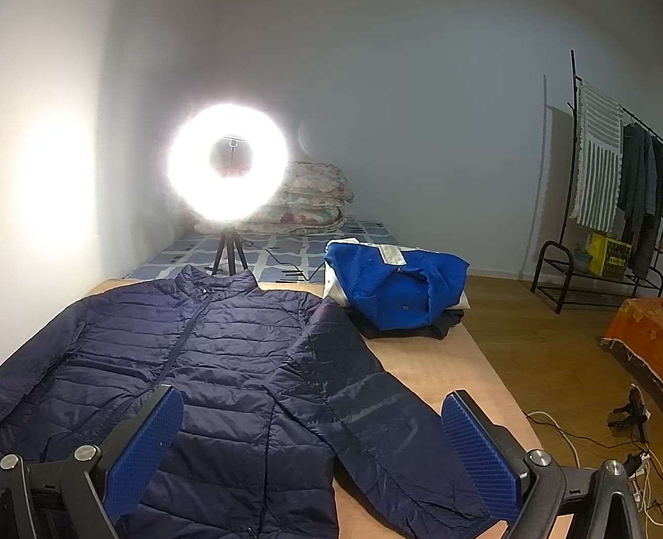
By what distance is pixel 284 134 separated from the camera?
1.664 m

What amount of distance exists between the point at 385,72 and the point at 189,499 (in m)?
2.007

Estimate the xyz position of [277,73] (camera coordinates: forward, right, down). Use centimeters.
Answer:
(153.2, -28.7, -114.6)

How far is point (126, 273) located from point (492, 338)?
149.8cm

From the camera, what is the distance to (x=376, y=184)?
1797 millimetres

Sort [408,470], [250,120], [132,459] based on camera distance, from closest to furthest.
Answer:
[132,459]
[408,470]
[250,120]

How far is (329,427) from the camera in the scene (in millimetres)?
351

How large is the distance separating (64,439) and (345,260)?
0.618 metres

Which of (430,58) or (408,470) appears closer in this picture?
(408,470)

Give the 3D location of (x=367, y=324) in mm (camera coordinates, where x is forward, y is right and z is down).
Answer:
(620, 74, 109)

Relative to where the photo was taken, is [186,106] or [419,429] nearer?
[419,429]

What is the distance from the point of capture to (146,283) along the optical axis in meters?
0.722

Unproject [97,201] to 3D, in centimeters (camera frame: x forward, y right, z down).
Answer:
(70.8, -67.9, -21.7)

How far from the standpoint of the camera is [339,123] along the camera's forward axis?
166.4cm

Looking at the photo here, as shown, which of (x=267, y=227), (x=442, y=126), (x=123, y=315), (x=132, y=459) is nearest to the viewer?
(x=132, y=459)

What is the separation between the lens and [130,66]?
71.6cm

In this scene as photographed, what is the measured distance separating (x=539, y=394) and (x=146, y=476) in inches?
47.90

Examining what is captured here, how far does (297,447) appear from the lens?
304 millimetres

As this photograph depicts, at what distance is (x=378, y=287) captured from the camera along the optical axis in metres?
0.623

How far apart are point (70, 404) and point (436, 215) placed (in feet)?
6.467

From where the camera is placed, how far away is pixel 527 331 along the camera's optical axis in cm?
132.4

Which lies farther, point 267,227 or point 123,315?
point 267,227

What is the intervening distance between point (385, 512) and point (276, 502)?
0.117 m
